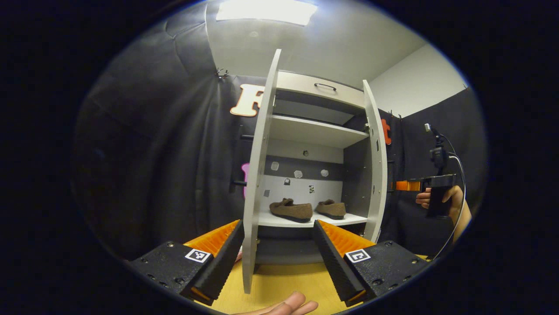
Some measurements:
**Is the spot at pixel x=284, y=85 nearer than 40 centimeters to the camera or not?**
no

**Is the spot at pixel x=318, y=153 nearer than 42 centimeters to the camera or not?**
no

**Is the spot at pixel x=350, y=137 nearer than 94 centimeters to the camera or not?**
yes

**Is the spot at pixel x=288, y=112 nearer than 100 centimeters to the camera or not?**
yes

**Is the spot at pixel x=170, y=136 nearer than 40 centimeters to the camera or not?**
no

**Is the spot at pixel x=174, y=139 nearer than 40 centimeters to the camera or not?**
no

